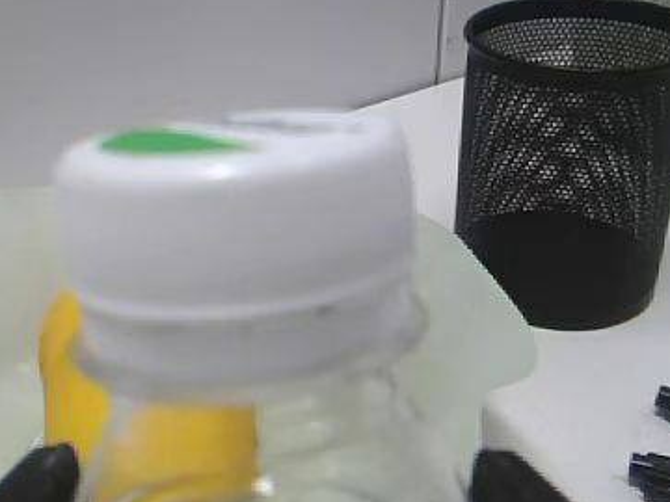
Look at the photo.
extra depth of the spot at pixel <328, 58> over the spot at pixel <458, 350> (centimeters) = 24.2
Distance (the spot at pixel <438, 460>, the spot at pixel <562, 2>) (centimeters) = 19.8
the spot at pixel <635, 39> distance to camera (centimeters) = 34.7
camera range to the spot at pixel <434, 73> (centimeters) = 56.4
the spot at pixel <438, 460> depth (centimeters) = 23.5
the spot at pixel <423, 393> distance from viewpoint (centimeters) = 26.6
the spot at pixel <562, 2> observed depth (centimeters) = 35.5
